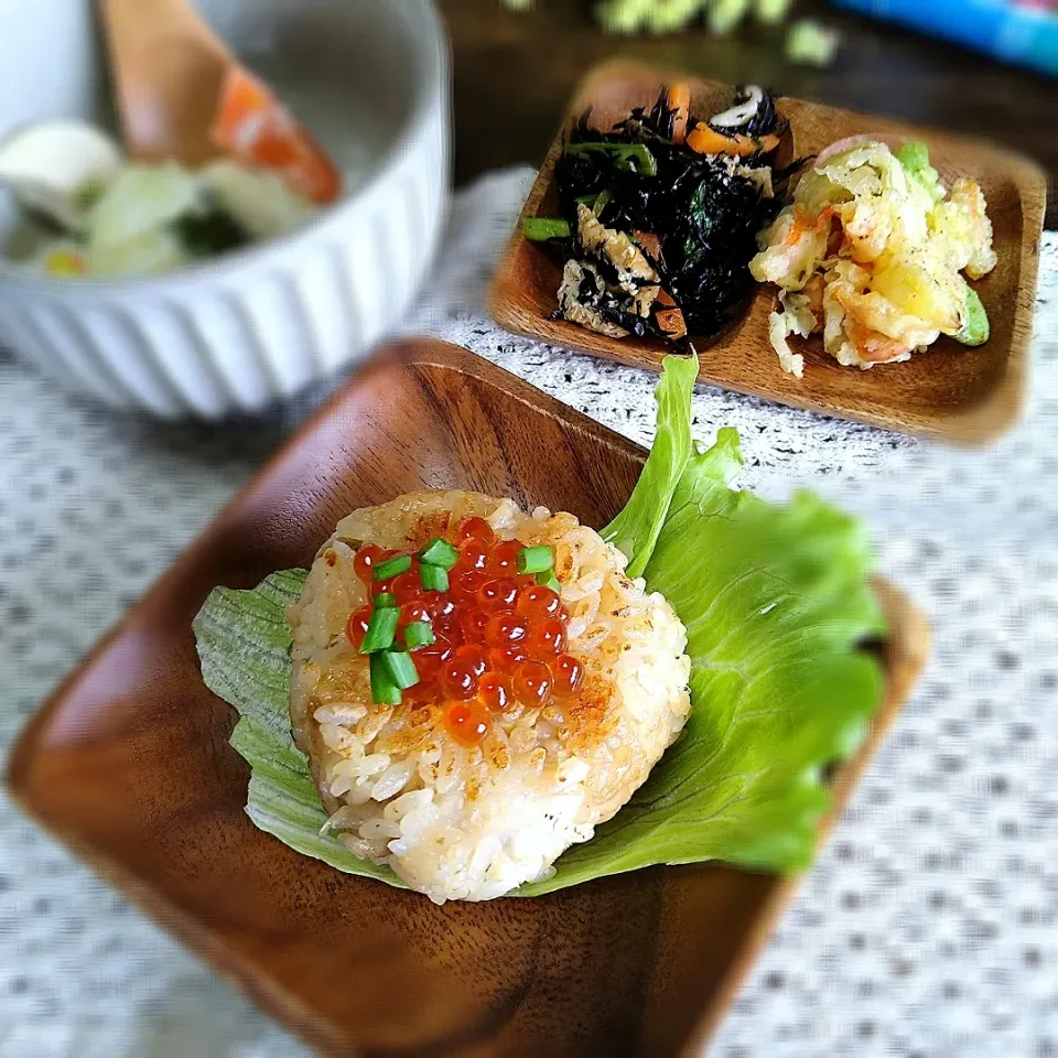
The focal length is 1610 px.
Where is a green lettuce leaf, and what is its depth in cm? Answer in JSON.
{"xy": [740, 683], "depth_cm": 31.1}
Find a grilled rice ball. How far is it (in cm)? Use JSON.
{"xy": [496, 735], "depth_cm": 29.9}
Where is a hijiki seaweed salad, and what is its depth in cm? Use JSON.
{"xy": [665, 214], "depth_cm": 40.3}
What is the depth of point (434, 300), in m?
0.424
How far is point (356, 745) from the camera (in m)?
0.301
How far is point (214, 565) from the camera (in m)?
0.325
